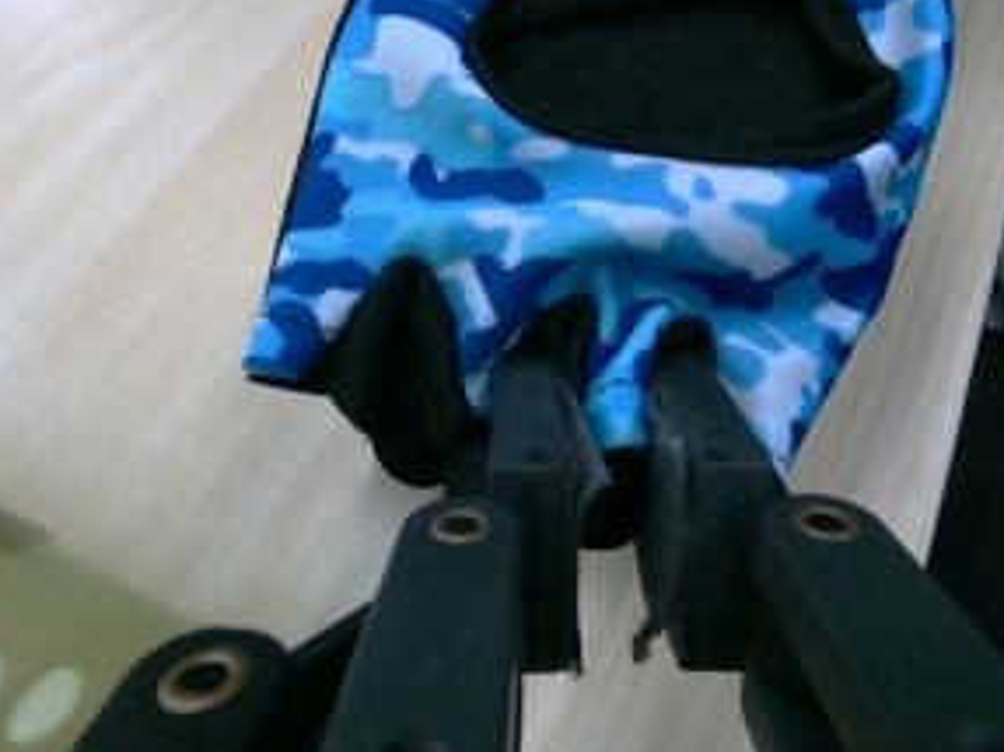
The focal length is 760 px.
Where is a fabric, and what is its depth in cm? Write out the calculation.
Location: (502, 183)
Edge pixels: (288, 206), (914, 206)
Apparent size = 914 - 288 = 626 px
Real size ~ 7.2 cm
Depth = focal length * real size / apparent size = 760 * 7.2 / 626 = 8.7 cm
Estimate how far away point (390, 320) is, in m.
0.09
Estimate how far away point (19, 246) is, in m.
0.19
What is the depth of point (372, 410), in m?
0.09
